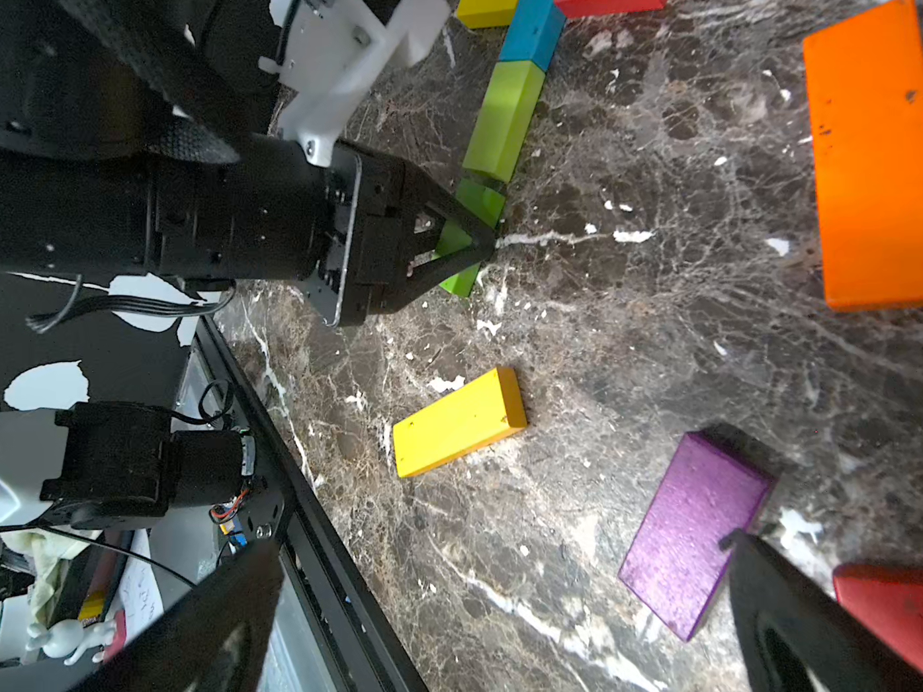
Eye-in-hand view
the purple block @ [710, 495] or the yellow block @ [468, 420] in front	purple block
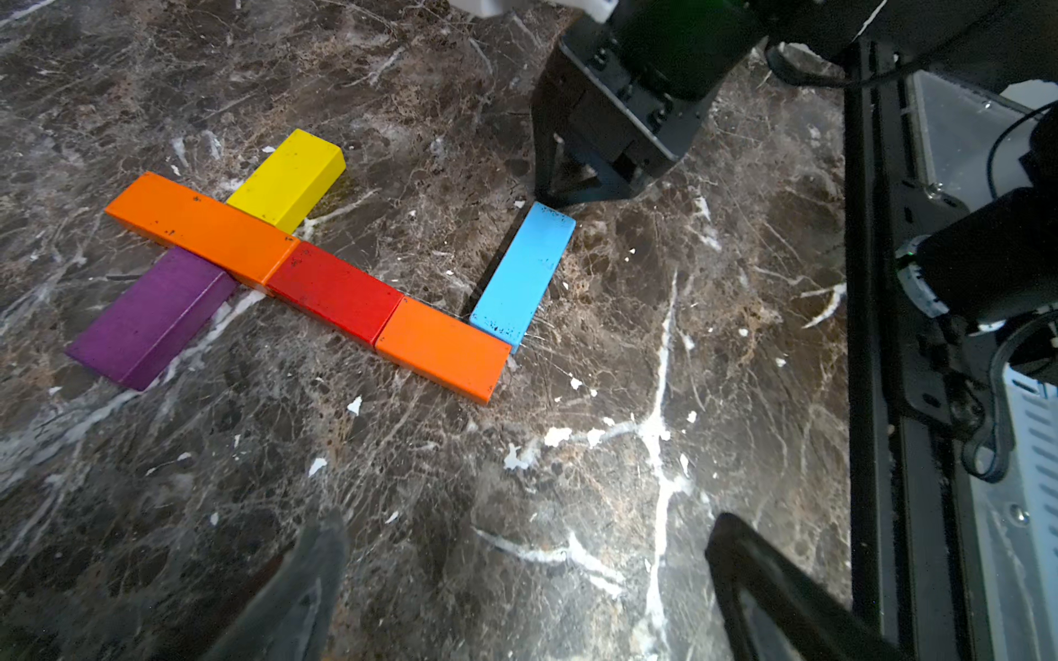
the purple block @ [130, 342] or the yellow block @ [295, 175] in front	purple block
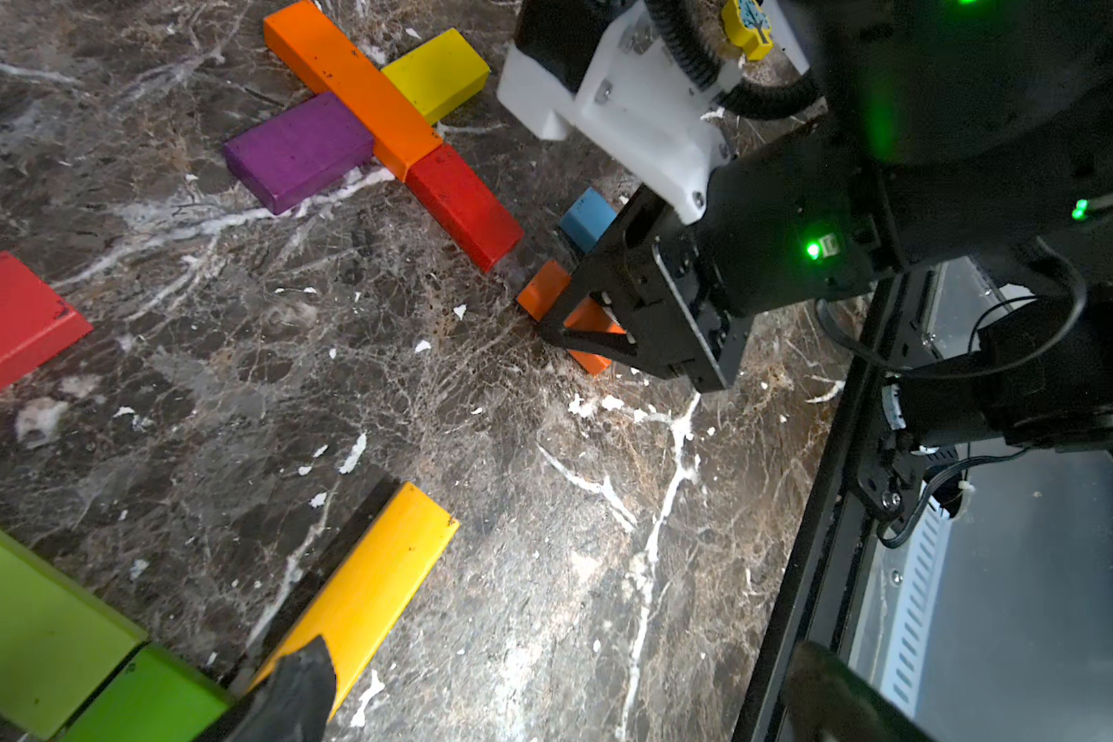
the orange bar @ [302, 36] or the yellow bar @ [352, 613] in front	yellow bar
